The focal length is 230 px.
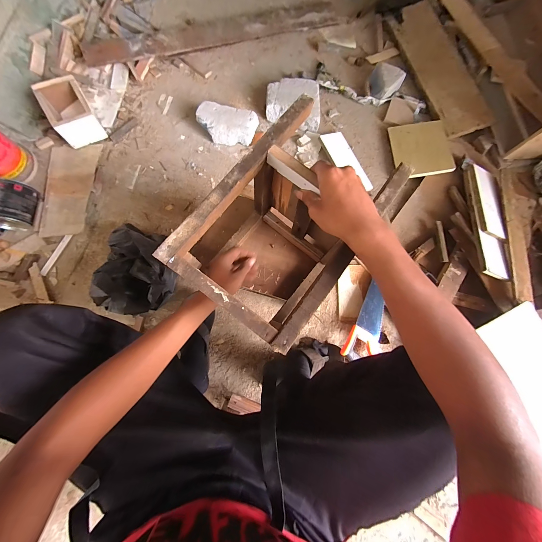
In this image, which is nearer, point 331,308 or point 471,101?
point 331,308

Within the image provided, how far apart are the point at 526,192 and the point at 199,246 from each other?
113.2 cm

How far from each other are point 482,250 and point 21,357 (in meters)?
1.096

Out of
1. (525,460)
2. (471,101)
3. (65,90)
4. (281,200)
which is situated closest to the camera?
(525,460)

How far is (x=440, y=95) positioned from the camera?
92.5 centimetres

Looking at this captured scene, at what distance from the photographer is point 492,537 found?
0.173 meters

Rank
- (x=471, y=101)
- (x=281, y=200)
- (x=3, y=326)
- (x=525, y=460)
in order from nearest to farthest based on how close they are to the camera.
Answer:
(x=525, y=460), (x=3, y=326), (x=281, y=200), (x=471, y=101)

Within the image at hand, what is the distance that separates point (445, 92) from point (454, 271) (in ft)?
2.416

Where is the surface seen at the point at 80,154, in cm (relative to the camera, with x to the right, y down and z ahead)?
(-67.5, -41.4, 82.6)

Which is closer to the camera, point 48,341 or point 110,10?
point 48,341

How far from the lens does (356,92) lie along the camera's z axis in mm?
941

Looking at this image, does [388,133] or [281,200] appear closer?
[281,200]

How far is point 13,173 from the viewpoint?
2.597 feet

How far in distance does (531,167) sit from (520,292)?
52.4 cm

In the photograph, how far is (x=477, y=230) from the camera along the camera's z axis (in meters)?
0.758

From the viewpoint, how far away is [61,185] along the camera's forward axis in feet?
2.598

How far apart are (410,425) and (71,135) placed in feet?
3.884

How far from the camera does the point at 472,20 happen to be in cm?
95.9

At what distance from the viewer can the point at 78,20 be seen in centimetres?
90.9

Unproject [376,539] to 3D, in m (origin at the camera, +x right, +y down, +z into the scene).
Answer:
(0.307, 0.784, 0.680)

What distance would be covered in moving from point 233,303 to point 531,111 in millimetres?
1307

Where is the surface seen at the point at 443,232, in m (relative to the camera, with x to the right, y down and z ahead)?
(0.591, -0.133, 0.798)

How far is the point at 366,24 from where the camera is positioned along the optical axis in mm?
1029
